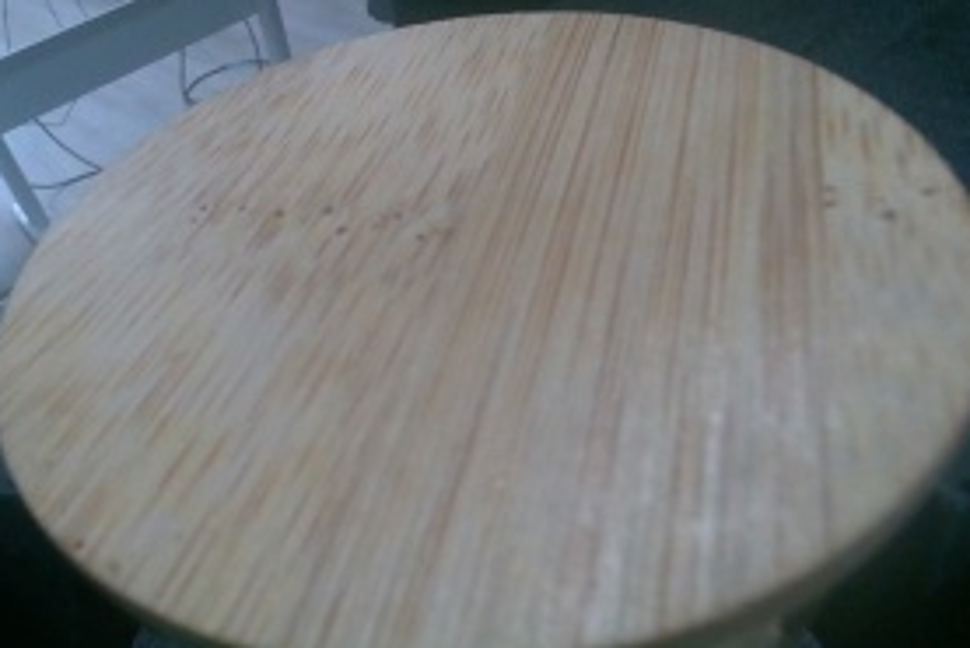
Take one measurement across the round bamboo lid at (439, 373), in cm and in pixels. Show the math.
Physical size ≈ 6.1 cm
Edges: (32, 509), (969, 197)
Size in the image = √((969 − 32)² + (509 − 197)²) = 988 px
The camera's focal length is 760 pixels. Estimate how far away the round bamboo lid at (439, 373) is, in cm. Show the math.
Distance = focal length × physical size / size in the image = 760 × 6.1 / 988 = 4.7 cm
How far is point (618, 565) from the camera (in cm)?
3.7
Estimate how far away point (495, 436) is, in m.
0.042
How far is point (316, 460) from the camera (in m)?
0.042
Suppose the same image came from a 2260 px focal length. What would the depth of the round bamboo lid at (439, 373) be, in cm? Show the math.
Distance = focal length × physical size / size in the image = 2260 × 6.1 / 988 = 14.0 cm
